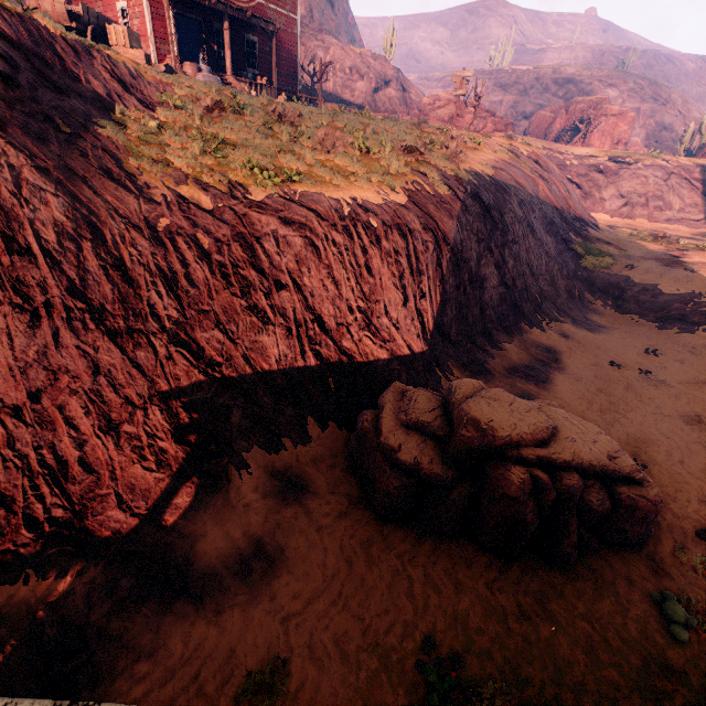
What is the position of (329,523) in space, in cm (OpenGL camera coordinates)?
(-42, -300, -621)

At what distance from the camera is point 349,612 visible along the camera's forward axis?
199 inches

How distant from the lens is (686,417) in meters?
9.90

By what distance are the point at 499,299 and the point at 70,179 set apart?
12637 millimetres

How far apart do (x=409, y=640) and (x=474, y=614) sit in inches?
42.1

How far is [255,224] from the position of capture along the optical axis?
8039 millimetres

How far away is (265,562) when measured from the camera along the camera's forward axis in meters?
5.56

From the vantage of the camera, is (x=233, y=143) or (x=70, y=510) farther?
(x=233, y=143)

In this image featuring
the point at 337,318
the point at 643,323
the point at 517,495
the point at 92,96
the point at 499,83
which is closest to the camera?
the point at 517,495

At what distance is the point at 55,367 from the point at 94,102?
811 cm

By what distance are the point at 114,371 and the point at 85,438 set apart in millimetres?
1160

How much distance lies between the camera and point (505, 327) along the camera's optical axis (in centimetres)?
1290

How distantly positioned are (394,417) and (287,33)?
26.7 meters

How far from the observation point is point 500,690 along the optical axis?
4457 mm

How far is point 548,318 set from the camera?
14.3 meters

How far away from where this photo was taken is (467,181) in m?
13.6

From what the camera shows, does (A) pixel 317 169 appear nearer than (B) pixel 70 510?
No

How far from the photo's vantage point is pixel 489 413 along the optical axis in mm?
6031

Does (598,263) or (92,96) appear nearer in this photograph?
(92,96)

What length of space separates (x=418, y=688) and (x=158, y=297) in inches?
287

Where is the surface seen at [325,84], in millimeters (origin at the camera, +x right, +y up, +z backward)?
(-2795, 27774, -36500)

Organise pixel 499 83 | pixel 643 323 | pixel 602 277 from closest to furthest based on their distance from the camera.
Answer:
pixel 643 323, pixel 602 277, pixel 499 83

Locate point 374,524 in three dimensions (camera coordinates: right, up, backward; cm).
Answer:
(38, -305, -628)
